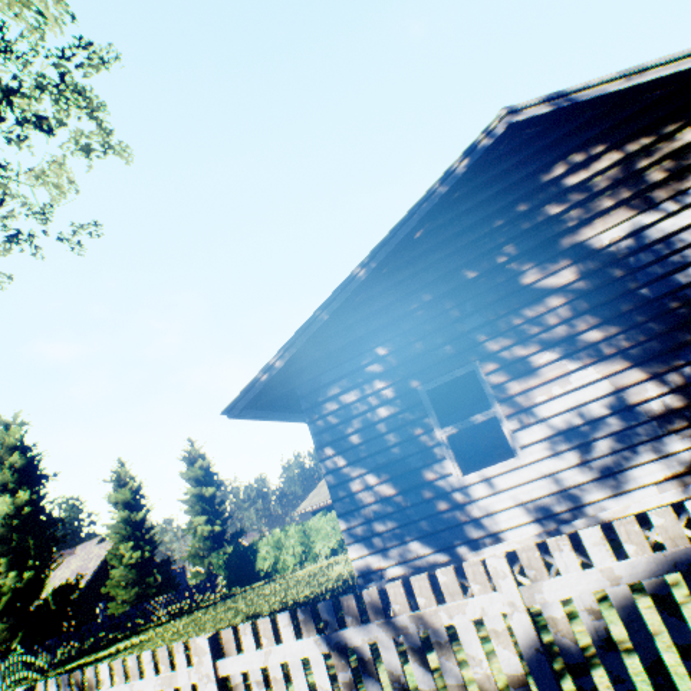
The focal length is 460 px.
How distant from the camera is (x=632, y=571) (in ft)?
8.46

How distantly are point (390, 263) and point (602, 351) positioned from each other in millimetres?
3532

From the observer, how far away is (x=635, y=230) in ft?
21.1

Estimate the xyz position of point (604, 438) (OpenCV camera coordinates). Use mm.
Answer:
(3432, 1241, 6168)

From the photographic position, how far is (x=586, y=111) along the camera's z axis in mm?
6958

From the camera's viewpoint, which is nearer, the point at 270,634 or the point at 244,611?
the point at 270,634

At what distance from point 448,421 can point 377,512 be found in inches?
402

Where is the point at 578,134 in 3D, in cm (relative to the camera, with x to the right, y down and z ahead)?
(351, -319, 700)

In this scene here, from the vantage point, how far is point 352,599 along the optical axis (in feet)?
10.8

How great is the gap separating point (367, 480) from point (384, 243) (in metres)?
3.85

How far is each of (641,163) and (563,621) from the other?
251 inches

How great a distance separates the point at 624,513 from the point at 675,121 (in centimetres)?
537

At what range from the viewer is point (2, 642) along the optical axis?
22.4m

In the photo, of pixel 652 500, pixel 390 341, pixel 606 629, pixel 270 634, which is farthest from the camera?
pixel 390 341

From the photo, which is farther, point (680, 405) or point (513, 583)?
point (680, 405)

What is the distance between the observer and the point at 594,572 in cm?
266

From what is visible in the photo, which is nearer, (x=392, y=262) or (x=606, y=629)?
(x=606, y=629)

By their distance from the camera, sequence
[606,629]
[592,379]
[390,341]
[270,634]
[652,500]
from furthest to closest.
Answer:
[390,341]
[592,379]
[652,500]
[270,634]
[606,629]

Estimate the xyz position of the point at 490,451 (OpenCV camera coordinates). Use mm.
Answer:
(5069, 3720, 16175)

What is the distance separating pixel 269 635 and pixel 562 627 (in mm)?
2100

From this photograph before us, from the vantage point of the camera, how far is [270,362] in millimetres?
7975

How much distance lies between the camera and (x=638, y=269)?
6.34 m

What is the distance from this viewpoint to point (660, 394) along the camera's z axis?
236 inches
